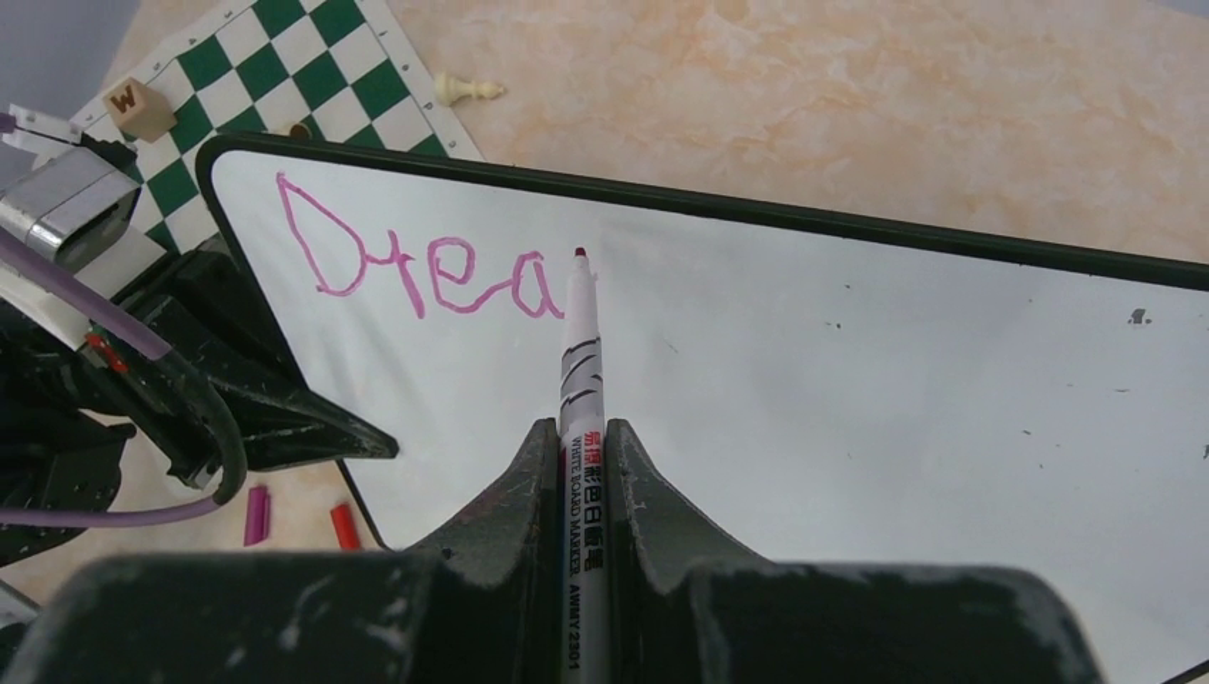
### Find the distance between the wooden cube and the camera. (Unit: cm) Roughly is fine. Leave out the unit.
46

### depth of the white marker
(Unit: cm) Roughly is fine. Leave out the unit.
14

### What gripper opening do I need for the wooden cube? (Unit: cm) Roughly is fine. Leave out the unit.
4

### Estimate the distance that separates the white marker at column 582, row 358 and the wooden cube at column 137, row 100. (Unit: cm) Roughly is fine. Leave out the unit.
51

